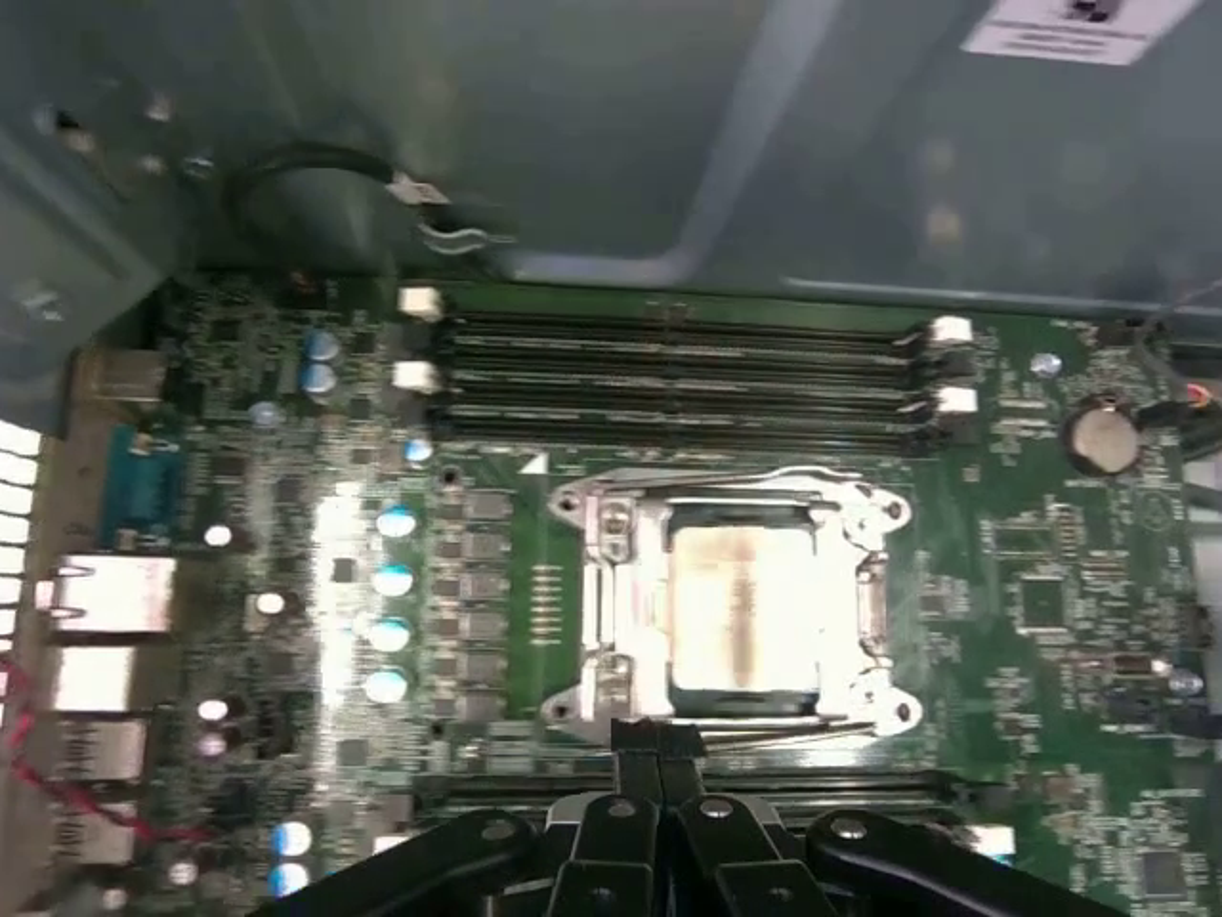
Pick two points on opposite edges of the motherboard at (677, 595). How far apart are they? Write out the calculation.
Physical size ≈ 31.0 cm
Edges: (44, 595), (1194, 595)
Size in the image = 1194 - 44 = 1150 px
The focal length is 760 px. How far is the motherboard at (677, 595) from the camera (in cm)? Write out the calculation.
Distance from the camera = focal length × physical size / size in the image = 760 × 31.0 / 1150 = 20.5 cm
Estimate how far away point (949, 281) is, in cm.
22.1
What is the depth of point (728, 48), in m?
0.13
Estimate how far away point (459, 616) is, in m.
0.20
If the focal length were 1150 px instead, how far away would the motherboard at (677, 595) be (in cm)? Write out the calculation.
Distance from the camera = focal length × physical size / size in the image = 1150 × 31.0 / 1150 = 31.0 cm
